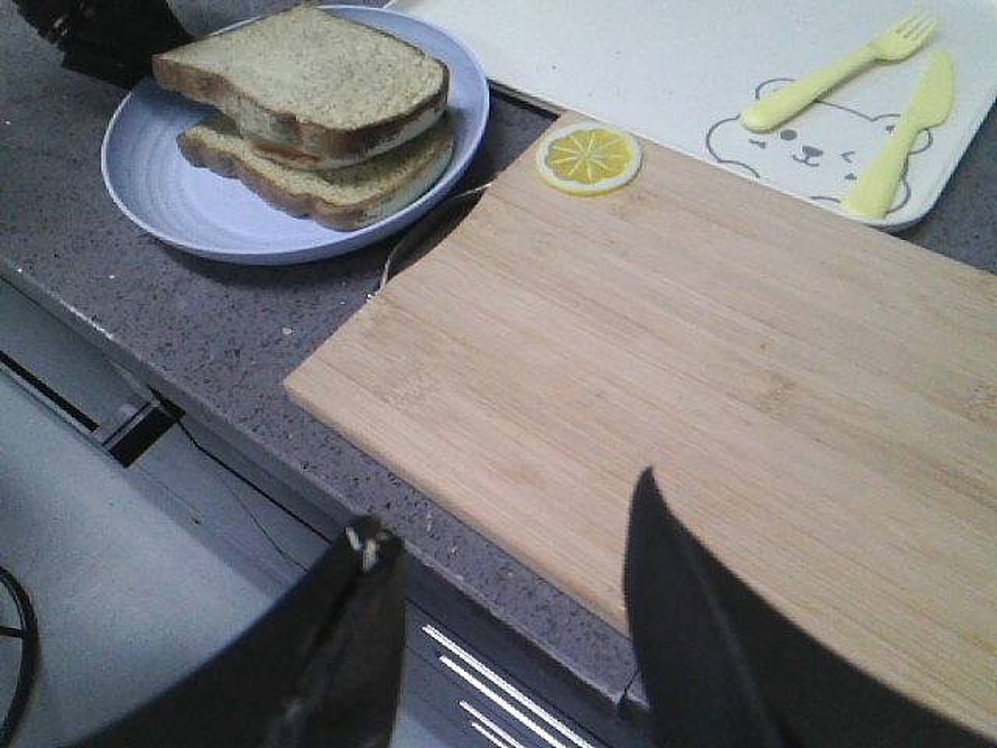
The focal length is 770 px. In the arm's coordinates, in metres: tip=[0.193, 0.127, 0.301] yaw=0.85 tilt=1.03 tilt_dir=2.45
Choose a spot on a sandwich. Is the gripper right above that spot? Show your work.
Sandwich: at (321, 148)
Where the gripper would land: below the image
Gap right in the image ≈ -0.098 m
Gap up in the image ≈ 0.278 m
Image right, in the arm's axes = (cos(yaw), sin(yaw)) = (cos(0.85), sin(0.85)) = (0.660, 0.751)
Image up, in the arm's axes = (-sin(yaw), cos(yaw)) = (-0.751, 0.660)
Move = gap right × image right + gap up × image up = -0.098 × (0.660, 0.751) + 0.278 × (-0.751, 0.660) = (-0.273, 0.110) m
Goal = tip + move = (0.193, 0.127) + (-0.273, 0.110) = (-0.080, 0.237) m
Length of the move = √((-0.273)² + 0.110²) = 0.294 m
Lined up (within 0.02 m)? 0.294 ≥ 0.02, so no
